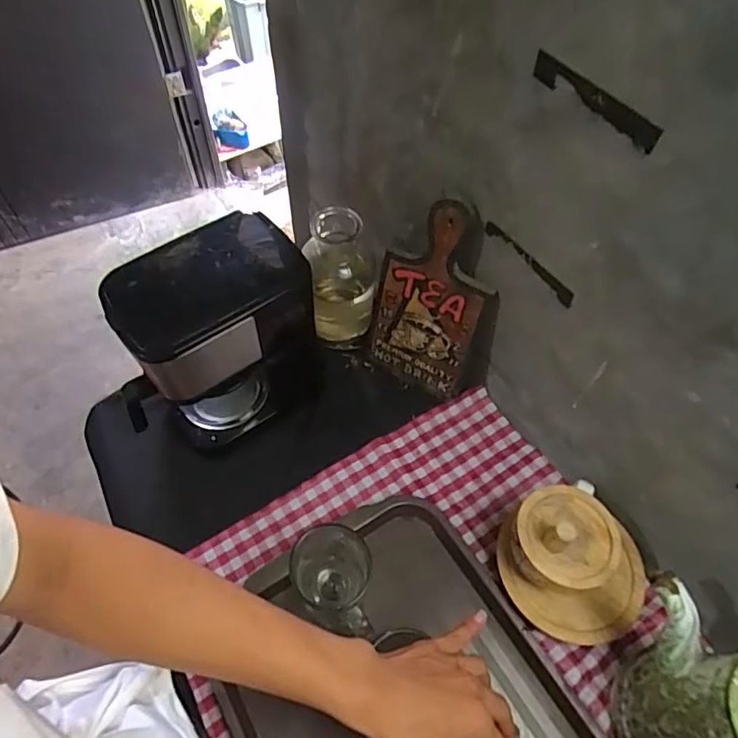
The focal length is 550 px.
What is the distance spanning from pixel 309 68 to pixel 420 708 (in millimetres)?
720

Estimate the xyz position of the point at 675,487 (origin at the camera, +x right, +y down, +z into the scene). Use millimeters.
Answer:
(290, 110, 543)

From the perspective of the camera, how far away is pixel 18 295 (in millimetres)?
1551

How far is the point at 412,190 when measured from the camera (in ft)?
2.200

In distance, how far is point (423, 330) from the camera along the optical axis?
0.694m

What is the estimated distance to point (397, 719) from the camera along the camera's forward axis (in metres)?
0.387

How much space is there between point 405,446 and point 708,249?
0.425 metres

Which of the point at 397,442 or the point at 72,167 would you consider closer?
the point at 397,442

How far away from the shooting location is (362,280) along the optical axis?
2.452 feet

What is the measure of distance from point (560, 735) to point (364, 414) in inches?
15.96

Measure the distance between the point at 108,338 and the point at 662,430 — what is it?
55.47 inches

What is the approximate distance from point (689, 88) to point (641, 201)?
0.283 ft

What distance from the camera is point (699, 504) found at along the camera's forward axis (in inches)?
20.78

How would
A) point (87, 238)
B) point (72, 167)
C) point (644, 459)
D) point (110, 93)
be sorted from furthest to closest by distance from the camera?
point (87, 238)
point (72, 167)
point (110, 93)
point (644, 459)

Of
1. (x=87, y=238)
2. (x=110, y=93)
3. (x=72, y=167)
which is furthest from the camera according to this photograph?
(x=87, y=238)

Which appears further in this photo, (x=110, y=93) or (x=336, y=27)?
(x=110, y=93)

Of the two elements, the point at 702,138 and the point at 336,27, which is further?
the point at 336,27

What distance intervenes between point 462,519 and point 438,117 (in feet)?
1.498

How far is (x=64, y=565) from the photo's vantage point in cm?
33.6

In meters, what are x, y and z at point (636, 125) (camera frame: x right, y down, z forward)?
(0.190, -0.175, 0.387)

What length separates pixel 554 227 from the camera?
1.666 ft

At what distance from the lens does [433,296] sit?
65.4cm

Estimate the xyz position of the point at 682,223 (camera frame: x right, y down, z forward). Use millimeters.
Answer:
(226, -107, 400)
